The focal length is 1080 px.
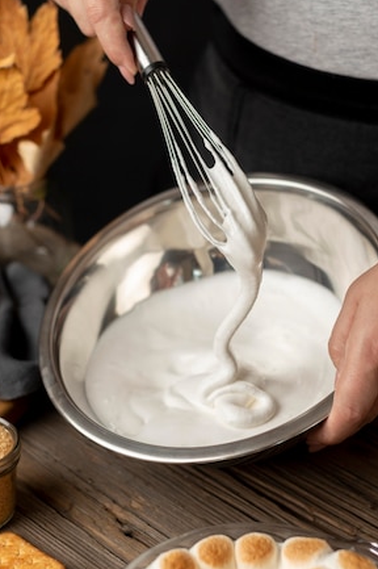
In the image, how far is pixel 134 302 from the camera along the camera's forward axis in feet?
4.03

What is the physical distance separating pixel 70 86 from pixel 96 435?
22.6 inches

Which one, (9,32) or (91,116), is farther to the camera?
(91,116)

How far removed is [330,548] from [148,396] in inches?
11.6

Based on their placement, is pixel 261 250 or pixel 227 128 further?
pixel 227 128

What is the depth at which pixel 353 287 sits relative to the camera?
963mm

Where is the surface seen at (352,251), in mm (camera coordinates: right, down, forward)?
(175, -35, 1161)

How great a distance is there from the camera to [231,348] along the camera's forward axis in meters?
1.13

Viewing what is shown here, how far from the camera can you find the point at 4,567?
3.09ft

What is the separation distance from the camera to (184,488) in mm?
1066

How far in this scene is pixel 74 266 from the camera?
1.24 m

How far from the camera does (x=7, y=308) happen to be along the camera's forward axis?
1275mm

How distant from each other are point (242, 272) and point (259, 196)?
232 mm

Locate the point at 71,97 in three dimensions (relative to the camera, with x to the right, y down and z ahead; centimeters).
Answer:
(-15, -24, 141)

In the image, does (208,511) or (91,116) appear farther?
(91,116)

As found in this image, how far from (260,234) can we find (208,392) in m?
0.16

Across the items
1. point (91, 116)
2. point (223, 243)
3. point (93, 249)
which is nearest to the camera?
point (223, 243)

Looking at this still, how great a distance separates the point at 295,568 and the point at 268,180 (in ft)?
1.72

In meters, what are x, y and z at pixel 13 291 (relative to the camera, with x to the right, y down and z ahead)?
(-0.22, 0.01, 1.34)

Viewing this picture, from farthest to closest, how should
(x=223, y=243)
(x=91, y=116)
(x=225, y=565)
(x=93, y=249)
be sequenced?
1. (x=91, y=116)
2. (x=93, y=249)
3. (x=223, y=243)
4. (x=225, y=565)

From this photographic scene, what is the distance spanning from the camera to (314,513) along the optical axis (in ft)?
3.39

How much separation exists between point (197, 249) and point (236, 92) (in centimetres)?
19

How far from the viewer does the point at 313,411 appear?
97 centimetres
